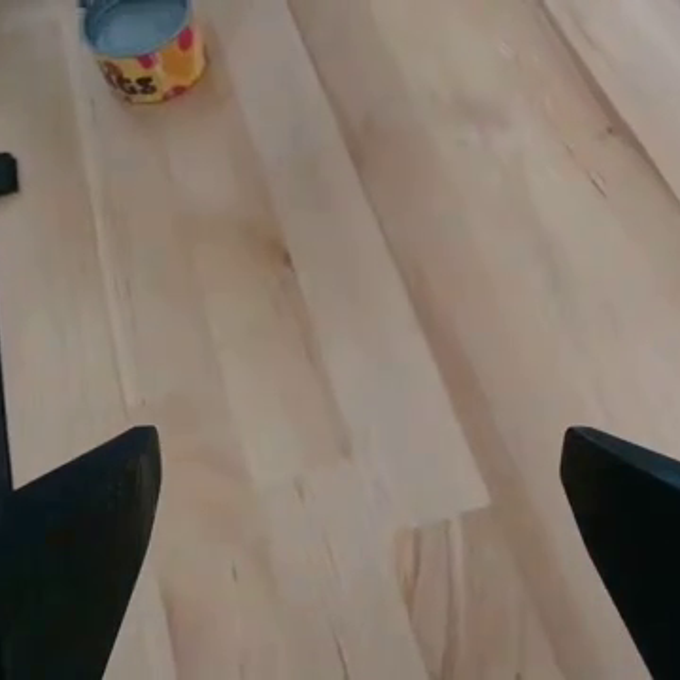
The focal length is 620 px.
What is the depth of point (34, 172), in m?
0.340
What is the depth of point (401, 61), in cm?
34.3
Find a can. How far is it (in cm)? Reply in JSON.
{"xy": [138, 31], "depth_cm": 35.2}
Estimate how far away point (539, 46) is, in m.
0.337
